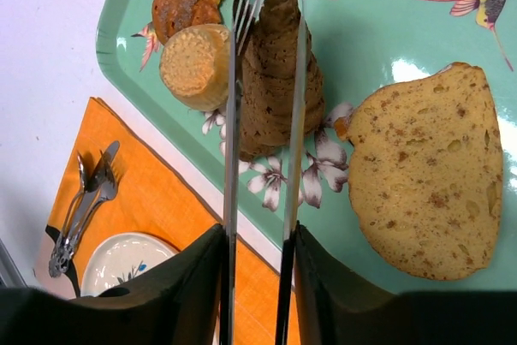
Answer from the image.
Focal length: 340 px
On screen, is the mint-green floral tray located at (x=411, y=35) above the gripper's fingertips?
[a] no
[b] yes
b
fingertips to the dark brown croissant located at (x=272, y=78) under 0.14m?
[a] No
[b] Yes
b
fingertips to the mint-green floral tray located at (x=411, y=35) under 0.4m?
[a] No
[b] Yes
b
